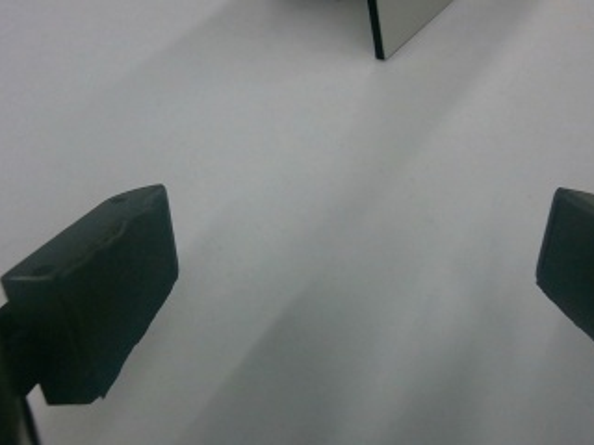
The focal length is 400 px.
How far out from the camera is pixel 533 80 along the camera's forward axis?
170 millimetres

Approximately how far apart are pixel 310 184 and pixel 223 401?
79mm

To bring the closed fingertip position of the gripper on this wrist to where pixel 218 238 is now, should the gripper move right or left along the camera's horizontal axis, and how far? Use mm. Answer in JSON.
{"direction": "left", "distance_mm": 46}

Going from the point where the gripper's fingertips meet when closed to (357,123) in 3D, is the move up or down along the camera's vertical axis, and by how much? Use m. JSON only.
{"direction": "up", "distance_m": 0.044}

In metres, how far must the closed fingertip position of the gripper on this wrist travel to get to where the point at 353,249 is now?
0.03

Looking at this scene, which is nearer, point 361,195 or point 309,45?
point 361,195

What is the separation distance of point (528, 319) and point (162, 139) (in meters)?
0.15

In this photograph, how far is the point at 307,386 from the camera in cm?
11.2

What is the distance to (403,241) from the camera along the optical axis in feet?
0.44

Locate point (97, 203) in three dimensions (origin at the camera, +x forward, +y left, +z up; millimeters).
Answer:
(158, 75, 7)

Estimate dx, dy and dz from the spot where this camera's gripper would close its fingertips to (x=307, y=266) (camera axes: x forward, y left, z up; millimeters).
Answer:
(23, 16, -12)

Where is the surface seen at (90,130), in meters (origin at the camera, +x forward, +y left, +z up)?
(0.181, 0.089, 0.040)

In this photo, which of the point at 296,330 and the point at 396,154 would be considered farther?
the point at 396,154

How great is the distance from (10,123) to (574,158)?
23.8 centimetres

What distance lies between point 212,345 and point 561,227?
0.10 meters

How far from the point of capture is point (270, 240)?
0.14 m

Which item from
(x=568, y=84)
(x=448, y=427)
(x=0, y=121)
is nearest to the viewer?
(x=448, y=427)

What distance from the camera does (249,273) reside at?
0.13 metres

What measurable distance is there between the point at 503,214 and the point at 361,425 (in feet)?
0.28

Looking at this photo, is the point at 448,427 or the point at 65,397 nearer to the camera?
the point at 65,397

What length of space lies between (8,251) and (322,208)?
0.11 m

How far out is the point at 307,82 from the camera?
0.18 meters

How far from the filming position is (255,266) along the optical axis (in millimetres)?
136

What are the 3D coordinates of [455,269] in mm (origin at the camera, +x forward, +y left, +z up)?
(126, -51, -15)

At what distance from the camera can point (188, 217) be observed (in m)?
0.15

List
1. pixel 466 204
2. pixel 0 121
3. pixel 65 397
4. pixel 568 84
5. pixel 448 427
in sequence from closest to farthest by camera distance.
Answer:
pixel 65 397
pixel 448 427
pixel 466 204
pixel 568 84
pixel 0 121

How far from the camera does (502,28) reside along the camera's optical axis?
0.19 metres
